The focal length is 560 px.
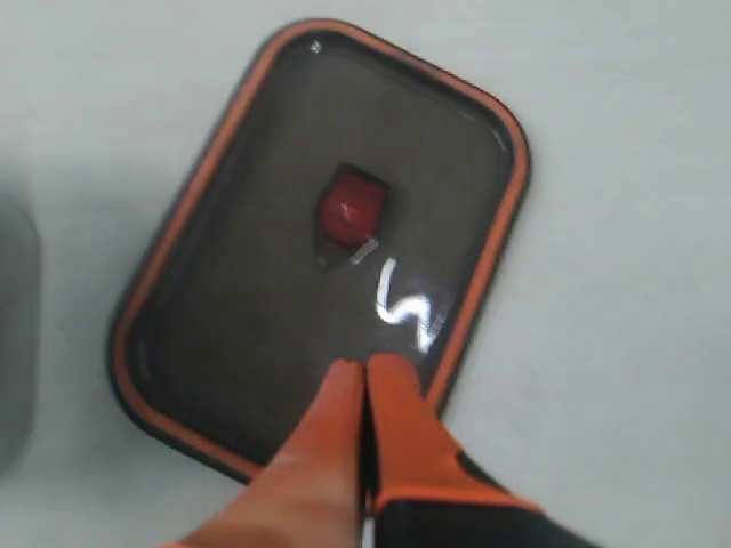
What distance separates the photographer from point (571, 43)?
0.33 metres

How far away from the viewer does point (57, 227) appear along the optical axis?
0.28 m

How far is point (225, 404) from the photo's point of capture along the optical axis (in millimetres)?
262

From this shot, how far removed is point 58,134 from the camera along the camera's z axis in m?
0.29

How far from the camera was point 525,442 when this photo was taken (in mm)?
273

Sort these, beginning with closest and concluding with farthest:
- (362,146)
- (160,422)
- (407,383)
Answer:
(407,383)
(160,422)
(362,146)

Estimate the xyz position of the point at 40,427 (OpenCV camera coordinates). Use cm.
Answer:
(-14.6, 8.0, 25.7)

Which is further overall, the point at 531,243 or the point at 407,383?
the point at 531,243

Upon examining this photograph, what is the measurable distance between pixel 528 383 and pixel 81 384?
0.696ft

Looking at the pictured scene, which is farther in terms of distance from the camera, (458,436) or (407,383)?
(458,436)

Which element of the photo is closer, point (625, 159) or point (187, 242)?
point (187, 242)

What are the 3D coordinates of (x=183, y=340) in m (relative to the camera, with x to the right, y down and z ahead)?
(-0.085, 0.043, 0.267)

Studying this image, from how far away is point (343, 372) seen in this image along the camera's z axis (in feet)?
0.35

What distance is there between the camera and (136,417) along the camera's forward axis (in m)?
0.25

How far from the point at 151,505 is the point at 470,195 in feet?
0.69

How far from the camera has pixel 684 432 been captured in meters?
0.28

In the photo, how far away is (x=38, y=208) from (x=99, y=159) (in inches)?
1.46

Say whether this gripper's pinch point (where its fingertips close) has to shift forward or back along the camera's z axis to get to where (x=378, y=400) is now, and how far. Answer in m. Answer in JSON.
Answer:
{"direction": "back", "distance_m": 0.025}

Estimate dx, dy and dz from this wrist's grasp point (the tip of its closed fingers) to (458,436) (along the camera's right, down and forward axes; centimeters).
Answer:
(4.4, 5.6, 15.1)

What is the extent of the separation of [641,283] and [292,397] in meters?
0.19

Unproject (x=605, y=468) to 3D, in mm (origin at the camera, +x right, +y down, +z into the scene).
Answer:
(116, 105, 274)

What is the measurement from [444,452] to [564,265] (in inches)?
9.28

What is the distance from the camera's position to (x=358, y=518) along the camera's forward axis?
0.07 metres

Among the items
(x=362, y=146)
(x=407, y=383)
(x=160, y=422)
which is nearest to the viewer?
(x=407, y=383)

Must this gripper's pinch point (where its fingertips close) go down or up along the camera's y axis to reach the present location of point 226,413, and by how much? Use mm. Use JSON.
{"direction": "down", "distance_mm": 42}

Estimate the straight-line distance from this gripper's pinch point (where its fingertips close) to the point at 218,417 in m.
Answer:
0.16

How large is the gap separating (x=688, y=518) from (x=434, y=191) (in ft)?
0.66
